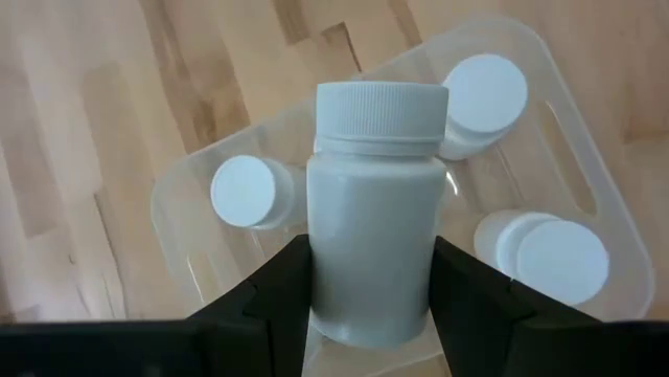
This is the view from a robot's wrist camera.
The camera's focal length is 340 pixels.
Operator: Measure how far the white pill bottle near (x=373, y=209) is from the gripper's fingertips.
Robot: I'd put it at 3.1 cm.
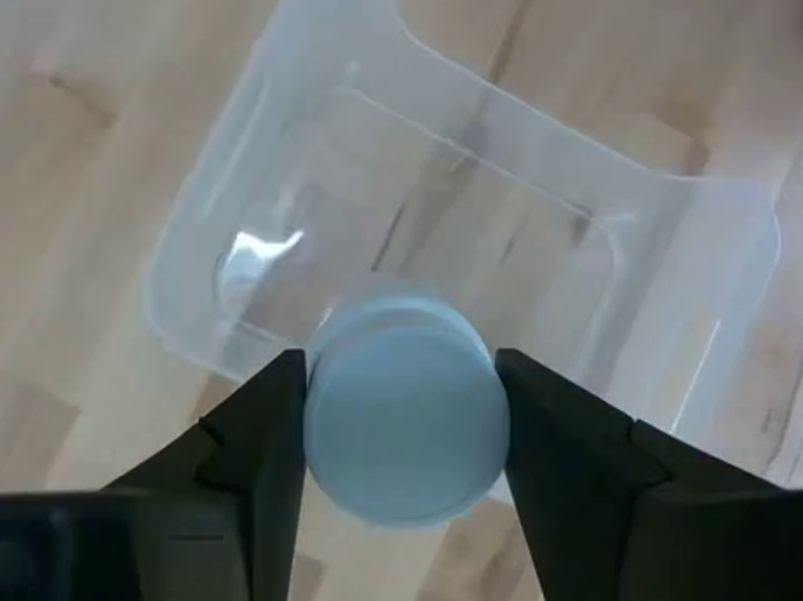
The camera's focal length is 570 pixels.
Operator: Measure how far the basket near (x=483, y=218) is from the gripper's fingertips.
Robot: I'd put it at 17.9 cm.
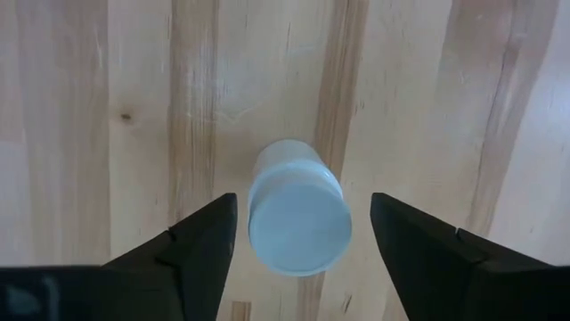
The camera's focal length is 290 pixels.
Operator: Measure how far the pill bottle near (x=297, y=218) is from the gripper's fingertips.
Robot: I'd put it at 1.5 cm.
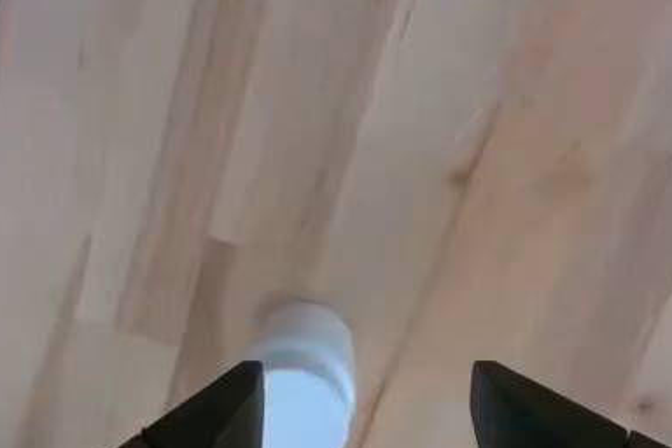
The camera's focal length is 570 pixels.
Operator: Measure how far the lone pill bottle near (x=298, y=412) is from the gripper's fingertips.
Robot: I'd put it at 5.7 cm.
